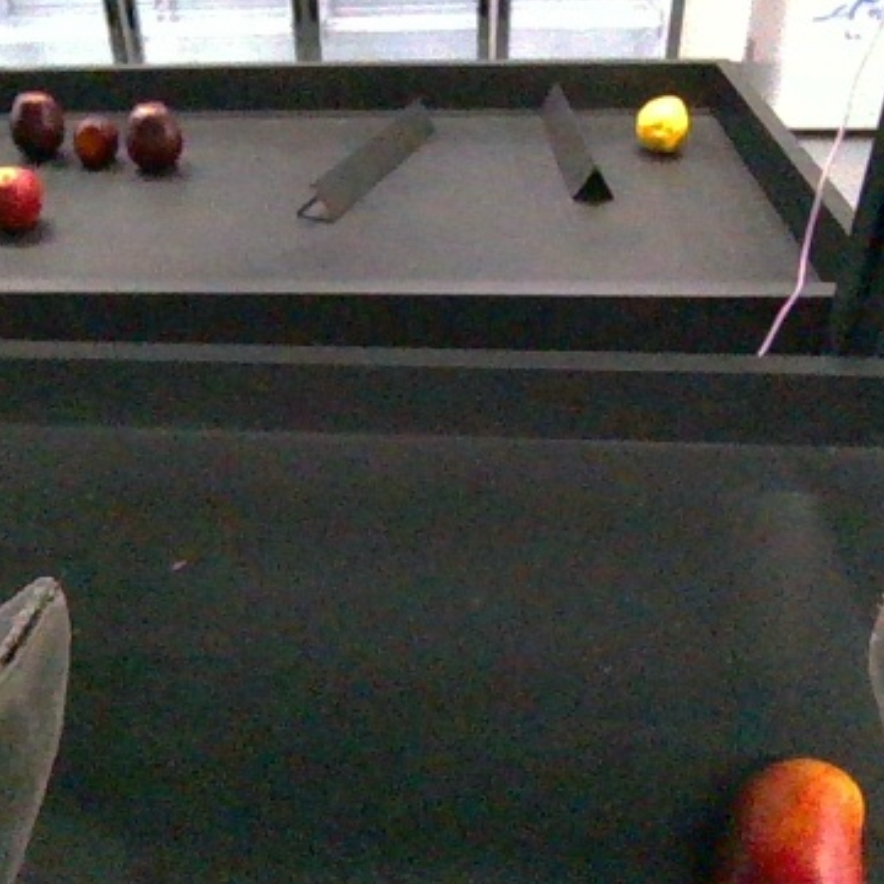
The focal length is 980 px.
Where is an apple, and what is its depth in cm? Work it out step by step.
Pixel: (8, 187)
Endpoints: (9, 168), (9, 232)
Apparent size = 232 - 168 = 64 px
True size ≈ 7.5 cm
Distance from the camera = focal length × true size / apparent size = 980 × 7.5 / 64 = 114.8 cm
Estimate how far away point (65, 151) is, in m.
1.401
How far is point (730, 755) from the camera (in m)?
0.545
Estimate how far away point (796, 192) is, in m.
1.081
